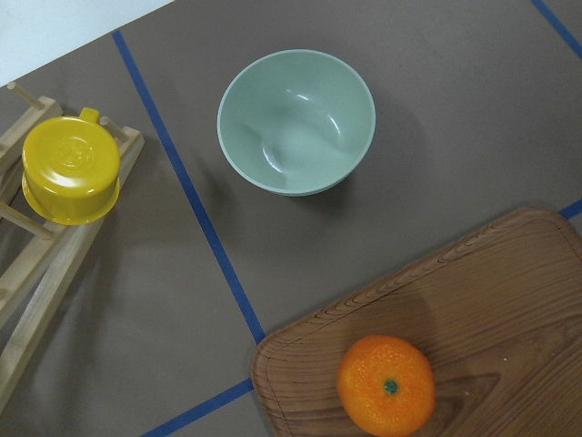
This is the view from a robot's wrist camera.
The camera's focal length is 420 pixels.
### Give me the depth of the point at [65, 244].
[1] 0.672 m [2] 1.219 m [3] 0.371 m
[3]

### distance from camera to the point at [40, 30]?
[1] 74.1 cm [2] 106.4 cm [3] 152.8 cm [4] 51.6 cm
[4]

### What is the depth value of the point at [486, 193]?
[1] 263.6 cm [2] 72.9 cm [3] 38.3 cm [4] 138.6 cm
[3]

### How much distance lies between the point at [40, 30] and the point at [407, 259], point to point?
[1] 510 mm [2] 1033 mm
[1]

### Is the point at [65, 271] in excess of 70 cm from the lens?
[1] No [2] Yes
[1]

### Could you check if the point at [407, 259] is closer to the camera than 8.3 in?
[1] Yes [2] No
[2]

